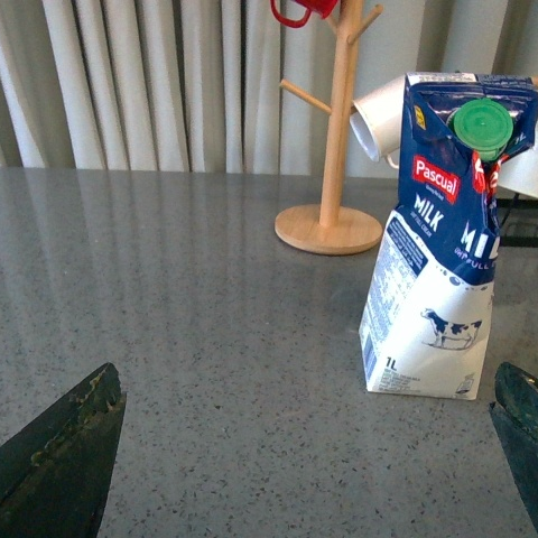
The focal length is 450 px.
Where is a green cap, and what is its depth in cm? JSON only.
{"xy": [482, 123], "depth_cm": 23.2}
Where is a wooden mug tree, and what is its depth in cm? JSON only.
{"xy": [325, 229], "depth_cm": 52.3}
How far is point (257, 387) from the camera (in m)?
0.31
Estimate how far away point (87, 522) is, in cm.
8.4
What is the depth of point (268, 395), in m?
0.30
